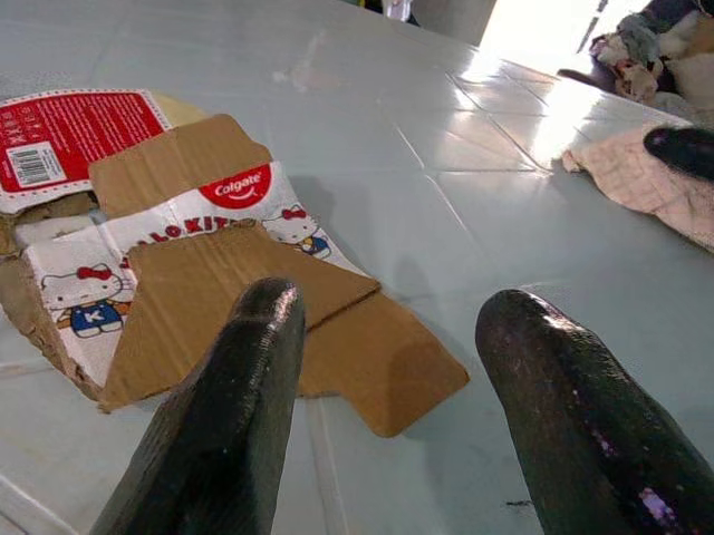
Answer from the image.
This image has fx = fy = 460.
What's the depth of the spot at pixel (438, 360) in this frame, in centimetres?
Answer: roughly 15.8 cm
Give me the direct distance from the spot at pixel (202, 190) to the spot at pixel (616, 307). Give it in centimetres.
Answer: roughly 19.8 cm
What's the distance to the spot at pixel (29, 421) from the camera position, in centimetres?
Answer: roughly 11.6 cm
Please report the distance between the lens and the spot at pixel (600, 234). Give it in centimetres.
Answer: roughly 27.2 cm
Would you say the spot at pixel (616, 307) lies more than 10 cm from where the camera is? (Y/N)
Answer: Y
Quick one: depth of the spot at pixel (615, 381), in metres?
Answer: roughly 0.067 m
